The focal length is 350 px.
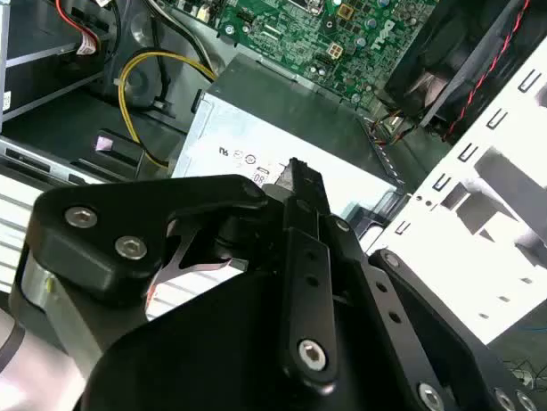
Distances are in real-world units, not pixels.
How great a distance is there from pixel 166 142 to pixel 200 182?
0.248 metres

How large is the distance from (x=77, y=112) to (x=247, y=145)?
0.179 meters

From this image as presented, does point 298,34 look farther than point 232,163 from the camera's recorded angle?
Yes

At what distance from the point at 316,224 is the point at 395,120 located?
205 millimetres

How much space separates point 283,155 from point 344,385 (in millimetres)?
163

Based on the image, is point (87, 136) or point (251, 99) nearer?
point (251, 99)

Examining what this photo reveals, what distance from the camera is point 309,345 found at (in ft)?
0.221

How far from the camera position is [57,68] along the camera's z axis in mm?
258

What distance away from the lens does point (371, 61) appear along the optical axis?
0.319 m

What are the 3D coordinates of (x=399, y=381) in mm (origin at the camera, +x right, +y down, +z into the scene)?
(24, 34, 67)

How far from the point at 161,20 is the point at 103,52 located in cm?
6.2

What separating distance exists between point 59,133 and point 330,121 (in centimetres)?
20.9

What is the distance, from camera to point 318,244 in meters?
0.102

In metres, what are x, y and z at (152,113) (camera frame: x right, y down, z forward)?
(-0.124, -0.095, 0.363)

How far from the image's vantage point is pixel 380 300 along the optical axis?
89mm

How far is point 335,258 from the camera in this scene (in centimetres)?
11.1

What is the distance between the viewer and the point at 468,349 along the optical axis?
8.9 centimetres

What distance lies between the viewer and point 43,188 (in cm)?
22.2

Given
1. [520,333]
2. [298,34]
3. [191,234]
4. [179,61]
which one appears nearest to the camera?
[191,234]

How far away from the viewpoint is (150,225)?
0.276 feet

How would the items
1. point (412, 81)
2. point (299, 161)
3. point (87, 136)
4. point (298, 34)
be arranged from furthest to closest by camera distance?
point (298, 34) > point (87, 136) > point (412, 81) > point (299, 161)

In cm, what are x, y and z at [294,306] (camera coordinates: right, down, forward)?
(0.4, 2.1, 7.5)

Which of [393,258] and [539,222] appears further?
[539,222]
